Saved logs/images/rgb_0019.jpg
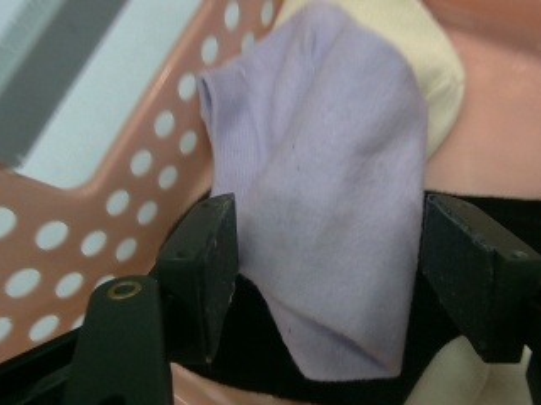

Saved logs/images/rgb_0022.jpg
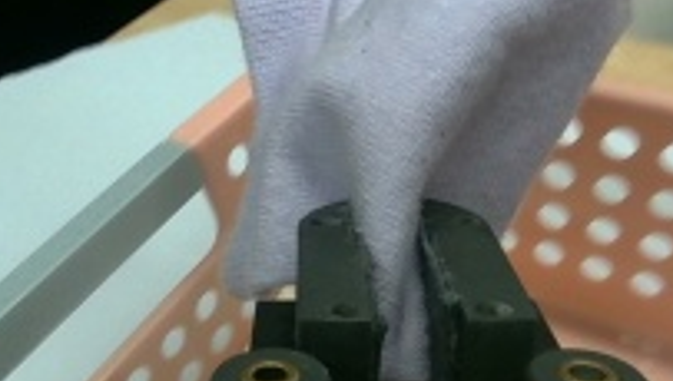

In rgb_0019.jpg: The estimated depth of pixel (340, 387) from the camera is 12.1 centimeters.
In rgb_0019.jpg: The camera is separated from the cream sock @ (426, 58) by 12.1 centimeters.
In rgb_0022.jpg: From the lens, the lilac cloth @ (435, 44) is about 9.1 centimeters away.
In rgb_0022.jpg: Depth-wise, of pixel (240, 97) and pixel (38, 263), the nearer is pixel (38, 263).
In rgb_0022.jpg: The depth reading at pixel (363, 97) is 9.3 centimeters.
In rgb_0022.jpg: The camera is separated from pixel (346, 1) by 10.6 centimeters.
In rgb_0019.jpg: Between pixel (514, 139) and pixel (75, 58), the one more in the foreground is pixel (75, 58).
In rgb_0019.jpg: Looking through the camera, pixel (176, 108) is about 12.8 centimeters away.
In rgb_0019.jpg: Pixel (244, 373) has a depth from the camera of 13.1 centimeters.
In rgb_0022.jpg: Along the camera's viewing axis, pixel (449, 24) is 9.1 centimeters out.
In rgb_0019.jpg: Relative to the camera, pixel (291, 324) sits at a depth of 9.0 centimeters.
